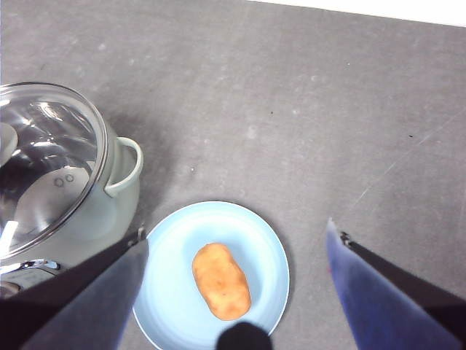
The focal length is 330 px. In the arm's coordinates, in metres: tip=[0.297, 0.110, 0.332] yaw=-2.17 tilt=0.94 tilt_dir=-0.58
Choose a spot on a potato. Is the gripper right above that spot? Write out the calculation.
Potato: pixel (220, 281)
Where the gripper would land: (242, 334)
Offset right in the picture ≈ -0.025 m
Offset up in the picture ≈ 0.049 m
Picture right, in the arm's axes = (cos(yaw), sin(yaw)) = (cos(-2.17), sin(-2.17)) = (-0.564, -0.826)
Picture up, in the arm's axes = (-sin(yaw), cos(yaw)) = (0.826, -0.564)
Move = offset right × picture right + offset up × picture up = -0.025 × (-0.564, -0.826) + 0.049 × (0.826, -0.564) = (0.055, -0.007) m
Goal = tip + move = (0.297, 0.110) + (0.055, -0.007) = (0.352, 0.103) m
Distance to move = √(0.055² + (-0.007)²) = 0.055 m
Lined up (within 0.02 m)? 0.055 ≥ 0.02, so no
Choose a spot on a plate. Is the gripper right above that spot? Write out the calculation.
Plate: pixel (247, 233)
Where the gripper would land: (242, 334)
Offset right in the picture ≈ 0.007 m
Offset up in the picture ≈ 0.125 m
Picture right, in the arm's axes = (cos(yaw), sin(yaw)) = (cos(-2.17), sin(-2.17)) = (-0.564, -0.826)
Picture up, in the arm's axes = (-sin(yaw), cos(yaw)) = (0.826, -0.564)
Move = offset right × picture right + offset up × picture up = 0.007 × (-0.564, -0.826) + 0.125 × (0.826, -0.564) = (0.099, -0.076) m
Goal = tip + move = (0.297, 0.110) + (0.099, -0.076) = (0.396, 0.034) m
Distance to move = √(0.099² + (-0.076)²) = 0.125 m
Lined up (within 0.02 m)? 0.125 ≥ 0.02, so no
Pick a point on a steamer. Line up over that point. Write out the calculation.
Steamer: pixel (109, 211)
Where the gripper would land: (242, 334)
Offset right in the picture ≈ -0.154 m
Offset up in the picture ≈ 0.117 m
Picture right, in the arm's axes = (cos(yaw), sin(yaw)) = (cos(-2.17), sin(-2.17)) = (-0.564, -0.826)
Picture up, in the arm's axes = (-sin(yaw), cos(yaw)) = (0.826, -0.564)
Move = offset right × picture right + offset up × picture up = -0.154 × (-0.564, -0.826) + 0.117 × (0.826, -0.564) = (0.183, 0.061) m
Goal = tip + move = (0.297, 0.110) + (0.183, 0.061) = (0.480, 0.171) m
Distance to move = √(0.183² + 0.061²) = 0.193 m
Lined up to begin with (within 0.02 m)? 0.193 ≥ 0.02, so no
